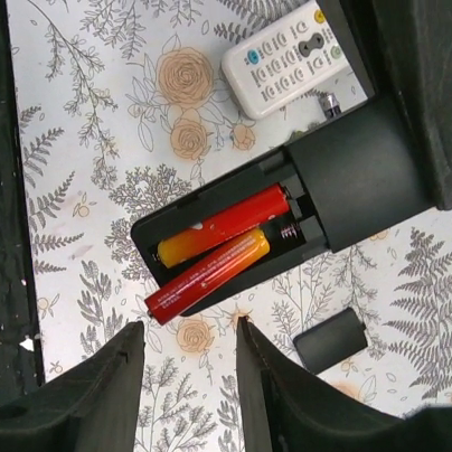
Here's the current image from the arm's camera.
- Is the red-orange battery near (264, 206) beyond where the jaws end up after a 32 millimeters advance along their pointing direction?
[a] No [b] Yes
- a
- Looking at the gripper, is the red-orange battery near (264, 206) off to its left or its right?
[a] left [b] right
- b
